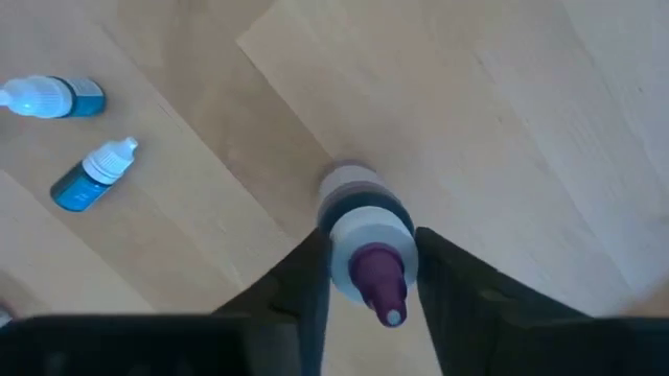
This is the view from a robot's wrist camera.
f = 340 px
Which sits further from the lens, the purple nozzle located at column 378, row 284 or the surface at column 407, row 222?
the surface at column 407, row 222
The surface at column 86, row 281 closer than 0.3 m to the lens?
yes
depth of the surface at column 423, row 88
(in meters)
0.178 m
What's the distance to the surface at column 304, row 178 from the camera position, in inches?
7.3 in
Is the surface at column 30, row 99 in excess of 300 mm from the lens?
no
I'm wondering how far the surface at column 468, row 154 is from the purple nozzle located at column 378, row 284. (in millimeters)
130 mm
